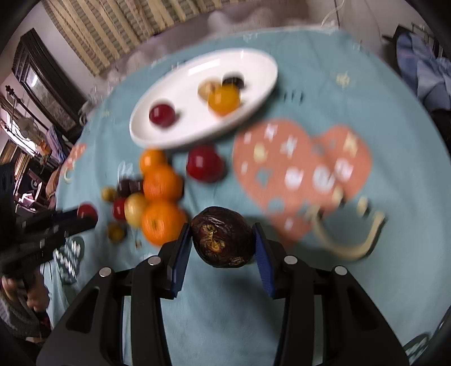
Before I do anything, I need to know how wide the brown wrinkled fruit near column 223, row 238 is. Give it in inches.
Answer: It's about 1.5 inches across.
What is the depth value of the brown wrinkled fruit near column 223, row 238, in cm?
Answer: I'd estimate 9.8 centimeters.
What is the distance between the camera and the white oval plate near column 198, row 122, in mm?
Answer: 232 millimeters.
